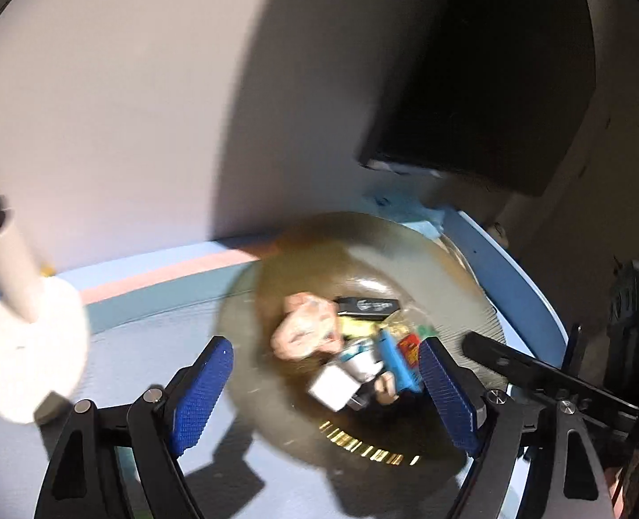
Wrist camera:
Prompt: Depth to point x=181, y=325, please. [inches] Number only.
Response: 8.8

Prompt: Does the camera see point x=124, y=127 from a shorter distance than point x=207, y=198?
Response: Yes.

Prompt: Depth reading at point x=175, y=295 (inches)? Number only.
Response: 9.5

Prompt: How far is point x=283, y=423 from where the picture was taken (inches)? Number only.
Response: 7.6

Prompt: So how far away from us is point x=275, y=387 in this picture (inches)? Number only.
Response: 8.5

